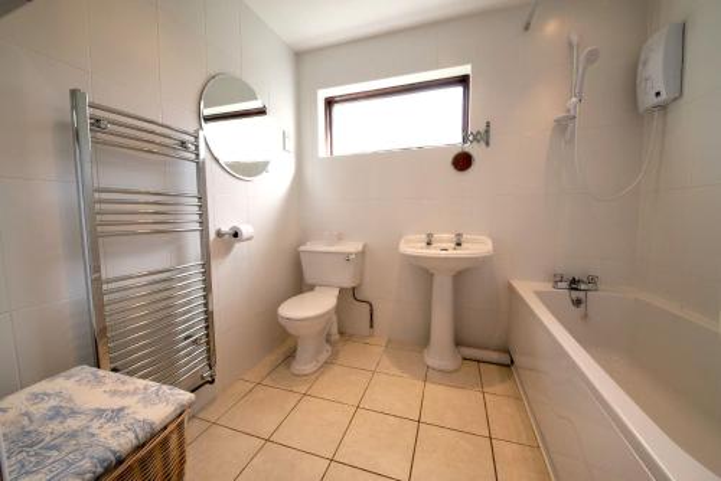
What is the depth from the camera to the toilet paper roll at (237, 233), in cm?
155.0
